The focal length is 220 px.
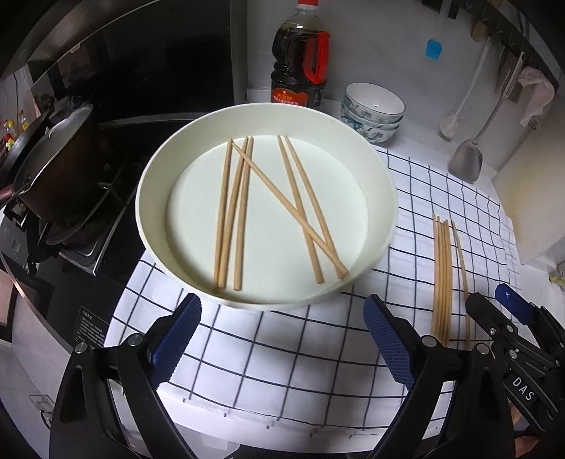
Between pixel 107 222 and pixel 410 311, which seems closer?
pixel 410 311

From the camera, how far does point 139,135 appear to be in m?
0.37

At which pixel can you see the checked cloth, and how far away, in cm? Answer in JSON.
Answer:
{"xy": [282, 353], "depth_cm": 20.3}

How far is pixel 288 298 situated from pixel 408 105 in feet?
1.52

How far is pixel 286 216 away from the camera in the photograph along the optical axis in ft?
0.84

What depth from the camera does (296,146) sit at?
0.32 meters

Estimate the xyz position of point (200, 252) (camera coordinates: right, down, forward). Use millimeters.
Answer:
(-90, 18, 226)

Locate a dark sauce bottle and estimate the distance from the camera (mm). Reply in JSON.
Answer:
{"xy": [300, 67], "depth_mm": 272}

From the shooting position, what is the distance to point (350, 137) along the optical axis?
0.27m

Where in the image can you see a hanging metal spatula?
[466,162]

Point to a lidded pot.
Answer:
(53, 169)

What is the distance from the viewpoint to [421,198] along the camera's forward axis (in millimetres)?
321

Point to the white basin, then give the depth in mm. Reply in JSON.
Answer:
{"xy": [155, 226], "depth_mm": 213}

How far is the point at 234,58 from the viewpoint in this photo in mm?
287

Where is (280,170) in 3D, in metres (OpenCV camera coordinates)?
(-0.002, -0.091, 0.291)

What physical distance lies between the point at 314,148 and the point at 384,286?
0.23m

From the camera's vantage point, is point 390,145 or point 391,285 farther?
point 390,145

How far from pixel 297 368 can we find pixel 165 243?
0.20 m

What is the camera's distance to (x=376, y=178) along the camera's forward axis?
0.815 ft

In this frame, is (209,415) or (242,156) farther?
(242,156)

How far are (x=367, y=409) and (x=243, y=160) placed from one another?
1.167ft

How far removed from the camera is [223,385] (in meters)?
0.18
